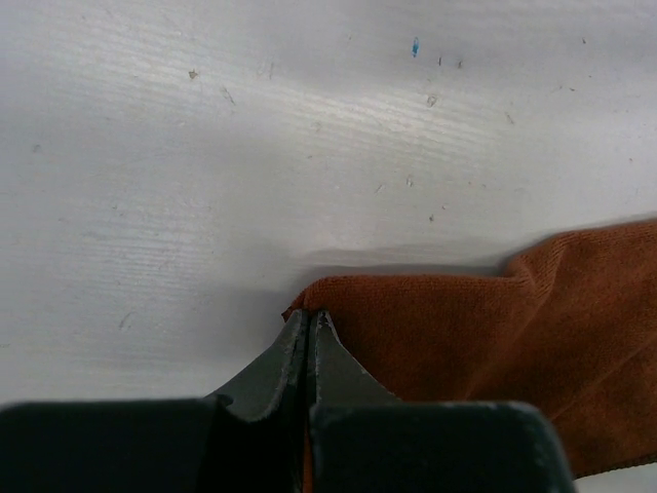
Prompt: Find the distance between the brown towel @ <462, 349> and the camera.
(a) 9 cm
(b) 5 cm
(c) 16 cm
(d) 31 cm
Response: c

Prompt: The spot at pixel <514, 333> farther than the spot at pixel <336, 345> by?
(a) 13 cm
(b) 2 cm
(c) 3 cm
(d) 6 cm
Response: d

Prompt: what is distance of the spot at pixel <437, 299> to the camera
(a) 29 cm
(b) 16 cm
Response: b

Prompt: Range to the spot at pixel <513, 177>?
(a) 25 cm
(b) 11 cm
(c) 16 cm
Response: c

